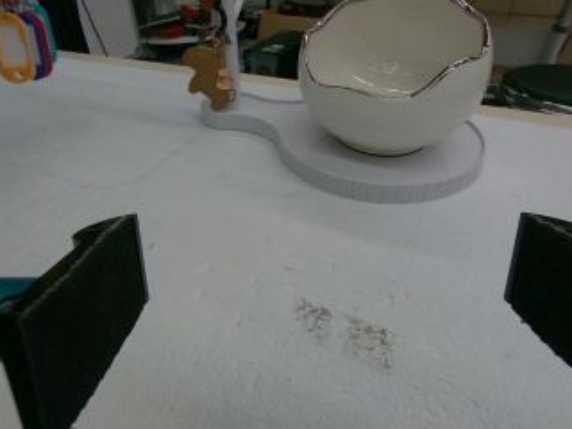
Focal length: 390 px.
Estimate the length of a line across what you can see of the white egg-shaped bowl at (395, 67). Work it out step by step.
Physical span ~ 12.4 cm
Opposite edges: (299, 77), (488, 77)
Span in the image = 488 - 299 = 189 px
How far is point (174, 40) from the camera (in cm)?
256.5
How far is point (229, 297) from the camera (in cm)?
20.4
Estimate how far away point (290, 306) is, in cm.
20.0
